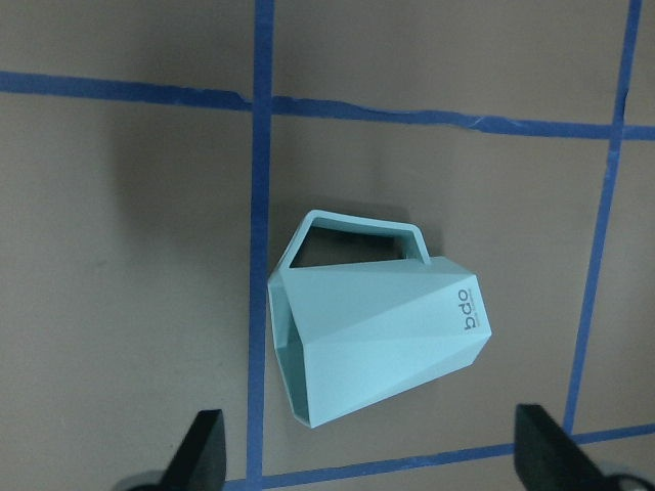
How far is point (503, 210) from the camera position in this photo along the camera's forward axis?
1.034ft

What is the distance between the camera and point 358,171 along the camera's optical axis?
0.284 metres

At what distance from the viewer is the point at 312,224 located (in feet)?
0.911

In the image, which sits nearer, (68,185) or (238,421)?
(68,185)

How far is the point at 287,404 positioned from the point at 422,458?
0.113 metres

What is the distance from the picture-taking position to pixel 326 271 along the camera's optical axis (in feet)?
0.798

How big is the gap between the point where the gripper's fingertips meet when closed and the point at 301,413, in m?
0.084

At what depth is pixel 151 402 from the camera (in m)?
0.280

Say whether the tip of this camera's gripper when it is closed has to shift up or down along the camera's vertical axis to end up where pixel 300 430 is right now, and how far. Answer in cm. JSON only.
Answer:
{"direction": "down", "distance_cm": 6.2}

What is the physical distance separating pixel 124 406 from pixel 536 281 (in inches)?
11.03

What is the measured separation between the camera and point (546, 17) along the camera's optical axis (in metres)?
0.294

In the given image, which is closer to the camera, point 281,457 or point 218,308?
point 218,308

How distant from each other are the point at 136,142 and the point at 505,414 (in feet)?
1.019

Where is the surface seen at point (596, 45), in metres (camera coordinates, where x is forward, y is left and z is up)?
(0.307, -0.172, 0.131)

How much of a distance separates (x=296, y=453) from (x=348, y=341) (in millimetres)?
134

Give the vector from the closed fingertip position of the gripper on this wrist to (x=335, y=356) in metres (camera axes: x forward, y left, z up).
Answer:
(0.058, 0.010, 0.007)

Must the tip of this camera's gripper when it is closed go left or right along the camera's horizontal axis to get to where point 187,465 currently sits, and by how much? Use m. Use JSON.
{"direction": "left", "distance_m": 0.046}

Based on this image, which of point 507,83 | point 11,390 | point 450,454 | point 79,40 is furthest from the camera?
point 450,454

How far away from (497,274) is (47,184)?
277 mm

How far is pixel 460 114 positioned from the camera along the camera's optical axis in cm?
29.2

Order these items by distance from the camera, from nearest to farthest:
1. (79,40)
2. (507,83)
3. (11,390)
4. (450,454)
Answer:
1. (79,40)
2. (11,390)
3. (507,83)
4. (450,454)

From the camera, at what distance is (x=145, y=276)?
264 mm

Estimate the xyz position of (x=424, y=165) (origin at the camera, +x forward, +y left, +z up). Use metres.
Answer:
(0.294, -0.058, 0.051)

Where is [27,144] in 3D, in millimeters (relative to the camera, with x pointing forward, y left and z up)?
(236, 151, 51)

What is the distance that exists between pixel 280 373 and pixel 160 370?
0.236 ft

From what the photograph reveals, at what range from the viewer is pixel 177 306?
272mm

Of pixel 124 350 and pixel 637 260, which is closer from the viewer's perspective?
pixel 124 350
